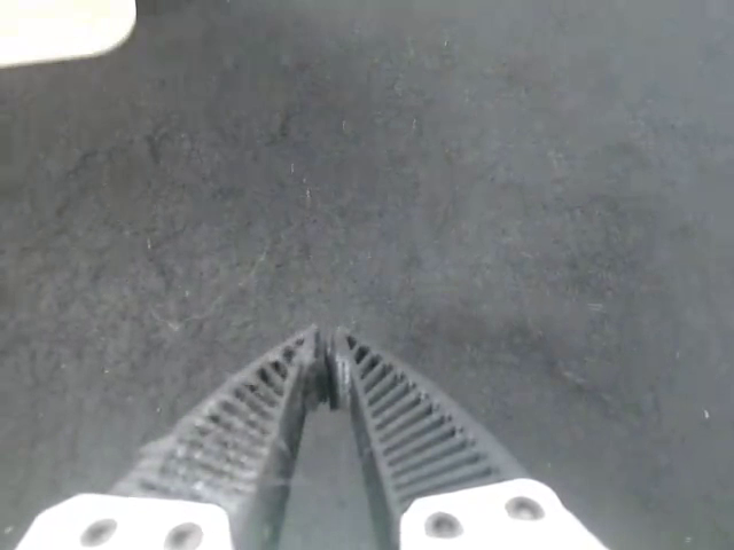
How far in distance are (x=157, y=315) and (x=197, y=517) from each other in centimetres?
10.7

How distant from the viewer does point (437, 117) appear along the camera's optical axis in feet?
0.67

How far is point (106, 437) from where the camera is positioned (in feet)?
0.52

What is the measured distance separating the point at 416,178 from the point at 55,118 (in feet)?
0.44

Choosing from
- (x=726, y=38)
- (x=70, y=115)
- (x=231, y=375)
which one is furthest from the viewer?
(x=726, y=38)

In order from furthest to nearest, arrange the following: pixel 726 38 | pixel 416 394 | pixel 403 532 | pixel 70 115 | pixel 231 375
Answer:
pixel 726 38, pixel 70 115, pixel 231 375, pixel 416 394, pixel 403 532

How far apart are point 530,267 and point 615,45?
0.11 m

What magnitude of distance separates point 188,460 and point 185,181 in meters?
0.12

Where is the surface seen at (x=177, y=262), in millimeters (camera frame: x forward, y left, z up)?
(177, 62, 1)

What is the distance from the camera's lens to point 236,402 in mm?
103

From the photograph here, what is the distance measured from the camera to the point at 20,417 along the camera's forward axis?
0.518 feet

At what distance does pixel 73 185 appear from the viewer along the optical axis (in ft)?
0.61

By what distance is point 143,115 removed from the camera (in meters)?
0.20

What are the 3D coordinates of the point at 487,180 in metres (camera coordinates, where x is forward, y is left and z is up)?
(0.197, -0.048, 0.033)

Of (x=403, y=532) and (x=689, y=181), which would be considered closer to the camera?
(x=403, y=532)

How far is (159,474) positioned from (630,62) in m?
0.23

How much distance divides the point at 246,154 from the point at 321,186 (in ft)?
0.10

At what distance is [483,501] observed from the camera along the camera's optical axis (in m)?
0.08

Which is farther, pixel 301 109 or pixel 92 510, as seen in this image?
pixel 301 109

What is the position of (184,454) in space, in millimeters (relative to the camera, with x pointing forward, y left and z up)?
(90, 31, -32)

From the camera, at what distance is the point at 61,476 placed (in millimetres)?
154

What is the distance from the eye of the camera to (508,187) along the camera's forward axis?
19.6 cm
